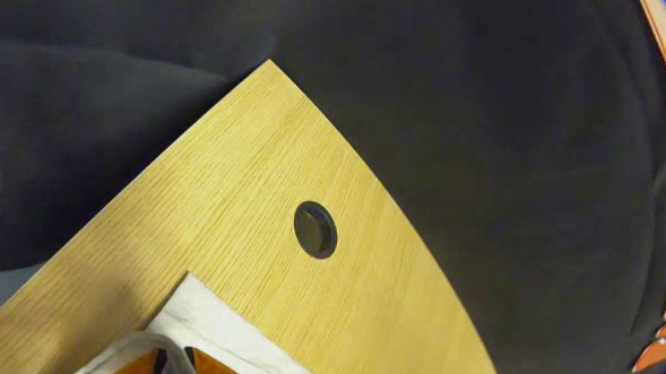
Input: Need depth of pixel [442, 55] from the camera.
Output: About 12.7 inches from the camera.
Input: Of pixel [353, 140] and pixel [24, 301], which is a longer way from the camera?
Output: Pixel [353, 140], it's more distant.
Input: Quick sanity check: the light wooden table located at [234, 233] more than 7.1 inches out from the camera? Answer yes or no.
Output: Yes.
